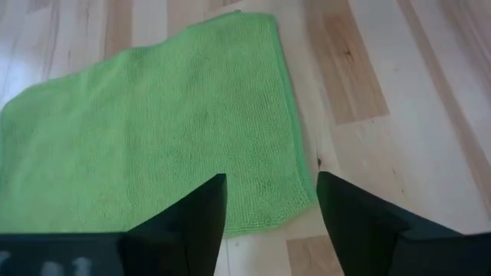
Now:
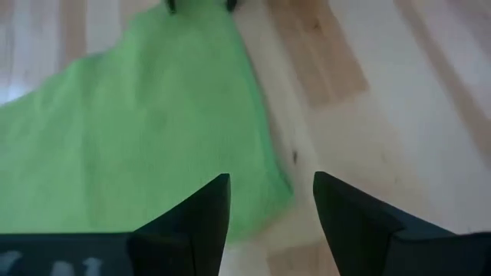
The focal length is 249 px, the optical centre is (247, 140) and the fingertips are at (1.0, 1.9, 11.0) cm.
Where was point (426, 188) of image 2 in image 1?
[427, 201]
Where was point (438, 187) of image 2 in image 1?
[437, 201]
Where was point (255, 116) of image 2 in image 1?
[289, 124]
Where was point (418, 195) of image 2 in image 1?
[421, 205]
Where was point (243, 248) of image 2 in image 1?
[268, 238]
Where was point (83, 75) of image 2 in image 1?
[131, 64]
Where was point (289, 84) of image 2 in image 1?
[320, 100]
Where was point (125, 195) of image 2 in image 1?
[162, 183]
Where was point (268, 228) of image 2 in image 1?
[291, 223]
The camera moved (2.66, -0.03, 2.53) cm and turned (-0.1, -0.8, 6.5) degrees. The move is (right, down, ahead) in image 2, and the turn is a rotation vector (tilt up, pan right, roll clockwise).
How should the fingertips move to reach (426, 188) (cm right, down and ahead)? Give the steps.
In image 1: (427, 201)
Lens distortion: small, but there's too little parallax to triangulate reliably
Depth ~ 12.4 cm
Right of the camera = (x - centre x) * depth / focal length = (426 - 247) * 12.4 / 249 = 8.9 cm
Down from the camera = (y - centre y) * depth / focal length = (188 - 140) * 12.4 / 249 = 2.4 cm
From the fingertips = (right, down, depth) - fingertips = (8.9, 2.4, 12.4) - (1.0, 1.9, 11.0) = (7.9, 0.5, 1.4) cm
Would closing now pinch that exact spot? no
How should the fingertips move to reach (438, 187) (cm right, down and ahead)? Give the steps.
In image 1: (437, 201)
Lens distortion: small, but there's too little parallax to triangulate reliably
Depth ~ 12.2 cm
Right of the camera = (x - centre x) * depth / focal length = (438 - 247) * 12.2 / 249 = 9.4 cm
Down from the camera = (y - centre y) * depth / focal length = (187 - 140) * 12.2 / 249 = 2.3 cm
From the fingertips = (right, down, depth) - fingertips = (9.4, 2.3, 12.2) - (1.0, 1.9, 11.0) = (8.4, 0.4, 1.2) cm
Would closing now pinch that exact spot? no
